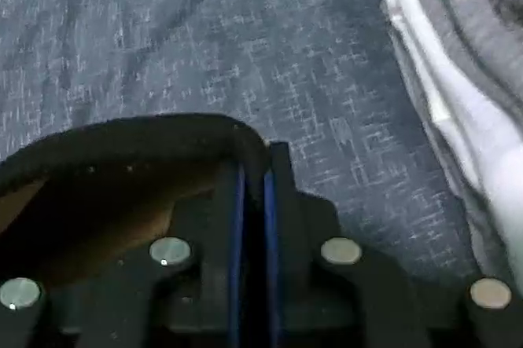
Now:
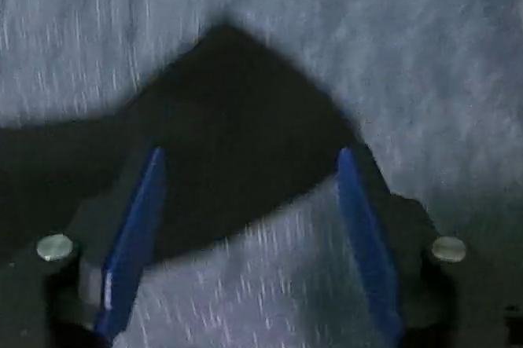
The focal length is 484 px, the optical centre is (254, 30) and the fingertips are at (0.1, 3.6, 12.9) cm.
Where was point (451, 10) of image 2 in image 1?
[329, 46]
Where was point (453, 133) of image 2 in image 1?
[332, 143]
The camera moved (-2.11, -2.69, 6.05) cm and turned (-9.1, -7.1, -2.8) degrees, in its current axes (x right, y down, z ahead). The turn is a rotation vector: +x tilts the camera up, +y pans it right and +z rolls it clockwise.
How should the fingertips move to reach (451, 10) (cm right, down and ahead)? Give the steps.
Match in image 1: (329, 46)
Lens distortion: too large to triangulate
Depth by eye ~ 27.2 cm
Right of the camera ~ 11.7 cm
Down from the camera ~ -1.2 cm
From the fingertips = (right, down, depth) - fingertips = (11.7, -1.2, 27.2) - (0.1, 3.6, 12.9) = (11.6, -4.8, 14.3) cm
Between the fingers? no
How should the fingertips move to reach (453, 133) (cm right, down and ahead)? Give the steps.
Match in image 1: (332, 143)
Lens distortion: too large to triangulate
Depth by eye ~ 23.6 cm
Right of the camera ~ 10.5 cm
Down from the camera ~ 5.4 cm
From the fingertips = (right, down, depth) - fingertips = (10.5, 5.4, 23.6) - (0.1, 3.6, 12.9) = (10.4, 1.8, 10.7) cm
Between the fingers? no
